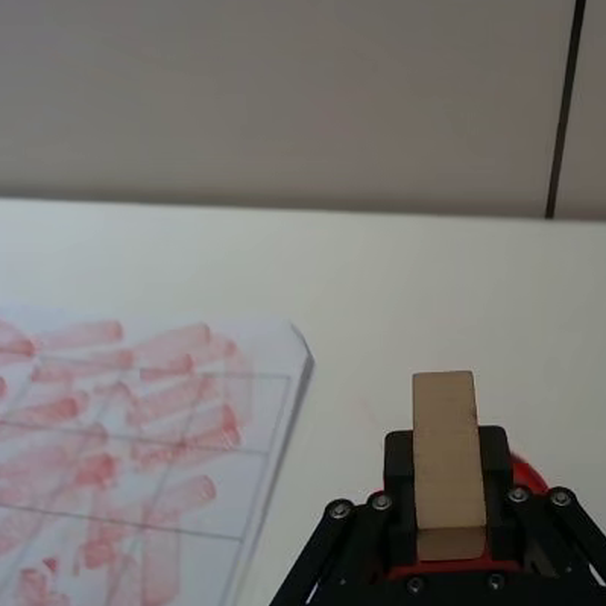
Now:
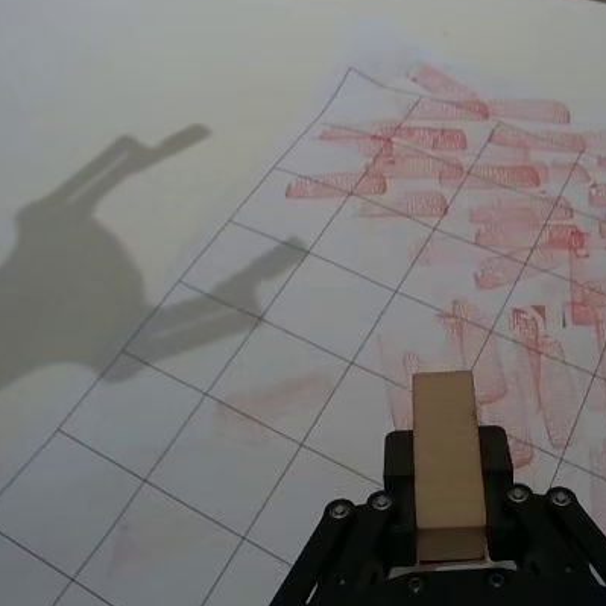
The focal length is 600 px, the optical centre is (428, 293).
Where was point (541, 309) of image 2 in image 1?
[53, 561]
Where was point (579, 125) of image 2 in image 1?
[129, 339]
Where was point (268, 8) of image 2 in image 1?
out of view
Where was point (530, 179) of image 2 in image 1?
[68, 412]
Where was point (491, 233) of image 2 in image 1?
[15, 485]
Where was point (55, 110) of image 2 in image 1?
out of view
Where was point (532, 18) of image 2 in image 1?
[99, 237]
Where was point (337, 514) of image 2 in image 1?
on the gripper
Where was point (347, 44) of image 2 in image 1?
out of view
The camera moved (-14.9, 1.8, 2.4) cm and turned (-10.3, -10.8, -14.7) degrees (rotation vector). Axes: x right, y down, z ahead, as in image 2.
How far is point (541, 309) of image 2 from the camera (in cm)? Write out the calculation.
Match in image 1: (53, 561)
Lens distortion: small
With the camera's turn undone = (53, 561) rotated by (10.3, 10.8, 14.7) degrees = (173, 348)
Disparity in x = 173 − 541 = -368 px
Pixels from centre = 173 − 428 = -255 px
Depth = (focal length × move right − pixels from centre × move ahead) ÷ disparity = (600 × (-14.9) − (-255) × 2.4) ÷ (-368) = (-8940 − (-612)) ÷ (-368) = -8328 ÷ (-368) = 22.6 cm
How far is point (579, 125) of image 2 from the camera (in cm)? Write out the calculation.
Match in image 1: (129, 339)
Lens distortion: small
With the camera's turn undone = (129, 339) rotated by (10.3, 10.8, 14.7) degrees = (267, 173)
Disparity in x = 267 − 579 = -312 px
Pixels from centre = 267 − 428 = -161 px
Depth = (focal length × move right − pixels from centre × move ahead) ÷ disparity = (600 × (-14.9) − (-161) × 2.4) ÷ (-312) = (-8940 − (-386.4)) ÷ (-312) = -8553.6 ÷ (-312) = 27.4 cm
